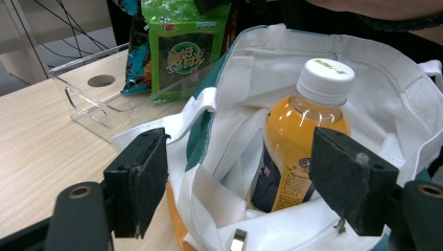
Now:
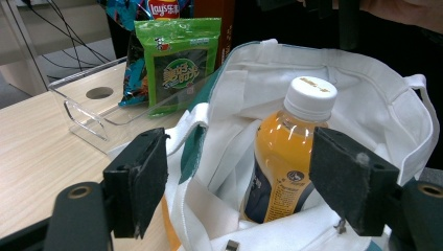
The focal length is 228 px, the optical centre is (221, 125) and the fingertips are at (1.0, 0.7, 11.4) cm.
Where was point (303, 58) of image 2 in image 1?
[311, 44]
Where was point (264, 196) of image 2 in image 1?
[273, 184]
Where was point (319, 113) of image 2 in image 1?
[334, 97]
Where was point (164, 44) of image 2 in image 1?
[169, 24]
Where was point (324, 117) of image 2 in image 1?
[339, 101]
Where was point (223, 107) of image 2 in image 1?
[228, 94]
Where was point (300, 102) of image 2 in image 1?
[314, 84]
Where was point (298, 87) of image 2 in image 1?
[313, 69]
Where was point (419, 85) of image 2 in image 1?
[435, 71]
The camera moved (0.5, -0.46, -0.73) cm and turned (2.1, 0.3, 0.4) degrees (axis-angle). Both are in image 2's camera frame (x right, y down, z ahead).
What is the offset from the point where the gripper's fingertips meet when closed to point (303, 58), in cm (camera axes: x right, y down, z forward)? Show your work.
Same point in image 1: (311, 44)
Lens distortion: small
Without the rotation = (311, 44) rotated by (-2.1, -0.3, -0.4) degrees = (308, 53)
Disparity in x = 308 - 303 = 5 px, too small to triangulate
Depth ≈ 32.3 cm
Right of the camera ≈ 11.7 cm
Down from the camera ≈ -9.7 cm
From the fingertips = (right, down, depth) - fingertips = (11.7, -9.7, 32.3) - (1.0, 0.7, 11.4) = (10.7, -10.4, 20.9) cm
Between the fingers? no
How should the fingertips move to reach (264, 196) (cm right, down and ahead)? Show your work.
Same point in image 1: (273, 184)
Lens distortion: small
Without the rotation = (273, 184) rotated by (-2.1, -0.3, -0.4) degrees = (273, 193)
Disparity in x = 273 - 264 = 9 px, too small to triangulate
Depth ≈ 18.8 cm
Right of the camera = (x - centre x) · depth / focal length = (264 - 221) · 18.8 / 228 = 3.5 cm
Down from the camera = (y - centre y) · depth / focal length = (196 - 125) · 18.8 / 228 = 5.9 cm
From the fingertips = (right, down, depth) - fingertips = (3.5, 5.9, 18.8) - (1.0, 0.7, 11.4) = (2.5, 5.2, 7.4) cm
Between the fingers? no
